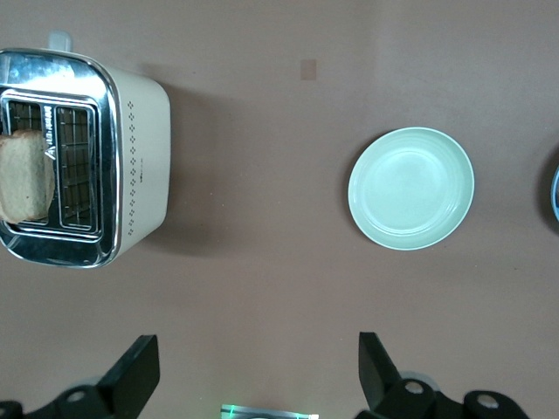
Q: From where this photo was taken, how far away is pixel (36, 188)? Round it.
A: 39 cm
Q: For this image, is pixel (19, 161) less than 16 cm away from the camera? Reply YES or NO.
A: NO
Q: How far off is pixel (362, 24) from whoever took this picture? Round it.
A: 50 cm
